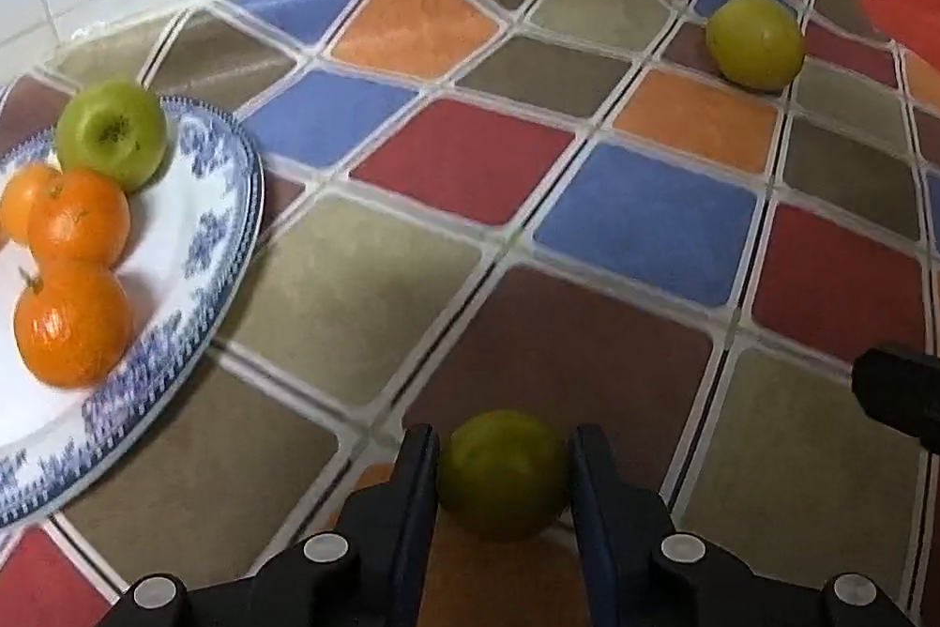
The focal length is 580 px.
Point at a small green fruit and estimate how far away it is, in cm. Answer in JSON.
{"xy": [504, 484], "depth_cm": 10.5}
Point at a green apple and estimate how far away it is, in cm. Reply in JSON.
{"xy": [114, 131], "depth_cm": 17.9}
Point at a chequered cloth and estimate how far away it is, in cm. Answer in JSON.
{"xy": [602, 220], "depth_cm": 19.7}
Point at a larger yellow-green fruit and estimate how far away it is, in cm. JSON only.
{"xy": [753, 43], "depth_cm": 23.6}
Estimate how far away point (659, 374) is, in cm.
15.7
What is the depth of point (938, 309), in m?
0.17
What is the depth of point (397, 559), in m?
0.08
